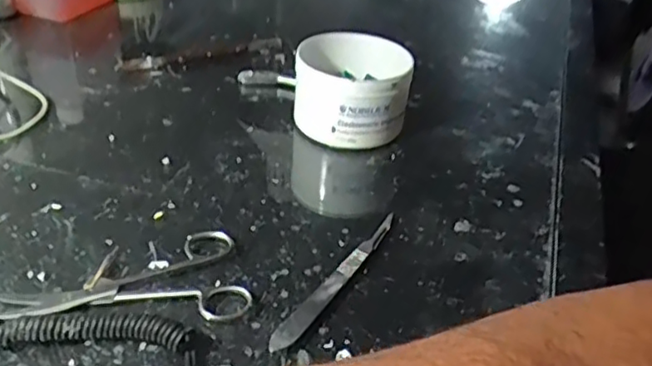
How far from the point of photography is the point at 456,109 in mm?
582

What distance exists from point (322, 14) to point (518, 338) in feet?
4.013

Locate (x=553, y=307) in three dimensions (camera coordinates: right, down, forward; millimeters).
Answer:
(97, 53, 270)

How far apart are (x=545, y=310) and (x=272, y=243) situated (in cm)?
18.3

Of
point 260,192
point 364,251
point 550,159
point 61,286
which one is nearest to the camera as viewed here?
point 61,286

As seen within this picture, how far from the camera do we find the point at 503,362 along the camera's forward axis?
23.4 centimetres

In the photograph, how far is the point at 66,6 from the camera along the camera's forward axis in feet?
2.191

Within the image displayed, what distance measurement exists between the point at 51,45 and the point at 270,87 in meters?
0.276

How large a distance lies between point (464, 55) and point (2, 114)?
464mm

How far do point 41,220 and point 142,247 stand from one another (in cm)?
7.1

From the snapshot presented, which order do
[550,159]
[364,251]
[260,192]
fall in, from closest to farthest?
[364,251], [260,192], [550,159]

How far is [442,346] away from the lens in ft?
0.790

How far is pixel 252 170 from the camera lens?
1.532ft

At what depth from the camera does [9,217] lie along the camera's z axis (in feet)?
1.320

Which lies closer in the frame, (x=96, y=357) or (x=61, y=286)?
(x=96, y=357)

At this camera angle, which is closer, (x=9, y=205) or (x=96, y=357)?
(x=96, y=357)

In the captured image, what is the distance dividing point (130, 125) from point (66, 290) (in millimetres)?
188

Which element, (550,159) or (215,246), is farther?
(550,159)

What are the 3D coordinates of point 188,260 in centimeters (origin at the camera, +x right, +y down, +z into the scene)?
(-8.1, 4.6, 37.5)

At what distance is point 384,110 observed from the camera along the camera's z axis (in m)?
0.482

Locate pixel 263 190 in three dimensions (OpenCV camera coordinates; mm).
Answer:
(-44, 6, 444)

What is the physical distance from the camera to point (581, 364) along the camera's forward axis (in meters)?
0.243

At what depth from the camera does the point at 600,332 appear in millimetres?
256
